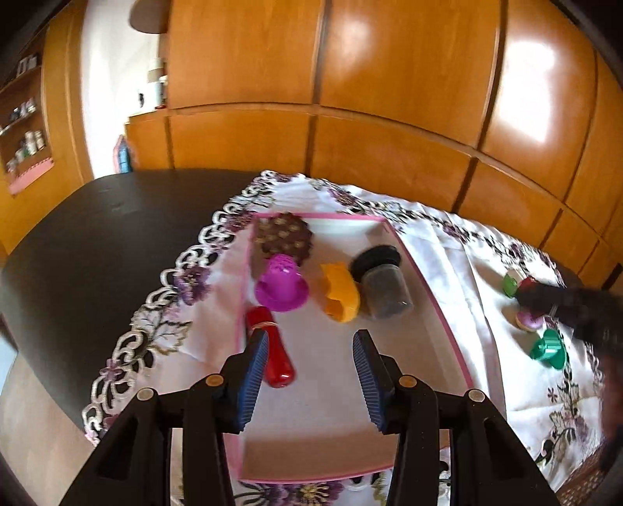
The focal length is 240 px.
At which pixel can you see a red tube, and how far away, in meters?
[278,362], 0.173 meters

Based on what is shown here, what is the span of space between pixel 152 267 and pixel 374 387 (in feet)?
0.992

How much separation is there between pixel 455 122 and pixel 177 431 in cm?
66.1

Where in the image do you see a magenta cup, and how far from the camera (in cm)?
(280, 286), 22.9 cm

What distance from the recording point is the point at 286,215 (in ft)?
0.850

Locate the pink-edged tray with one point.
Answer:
[447,323]

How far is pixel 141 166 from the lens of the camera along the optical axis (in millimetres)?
573

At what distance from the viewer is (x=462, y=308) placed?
0.265 metres

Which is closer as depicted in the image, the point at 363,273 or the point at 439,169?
the point at 363,273

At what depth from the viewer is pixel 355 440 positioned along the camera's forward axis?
148 mm

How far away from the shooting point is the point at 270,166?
529 mm

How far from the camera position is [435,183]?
0.486 m

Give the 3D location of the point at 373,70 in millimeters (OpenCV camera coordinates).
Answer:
(127, -406, 341)

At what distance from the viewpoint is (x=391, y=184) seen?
51.3 centimetres

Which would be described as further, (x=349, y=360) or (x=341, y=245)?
(x=341, y=245)

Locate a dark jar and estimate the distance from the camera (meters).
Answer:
(384, 286), 0.226 meters

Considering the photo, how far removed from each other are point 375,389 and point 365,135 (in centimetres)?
51.0

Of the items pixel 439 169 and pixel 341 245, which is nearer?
pixel 341 245

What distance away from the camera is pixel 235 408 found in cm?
6.5

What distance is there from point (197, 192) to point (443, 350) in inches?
18.84

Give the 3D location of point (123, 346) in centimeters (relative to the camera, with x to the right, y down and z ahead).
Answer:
(-19.0, 7.6, 18.1)
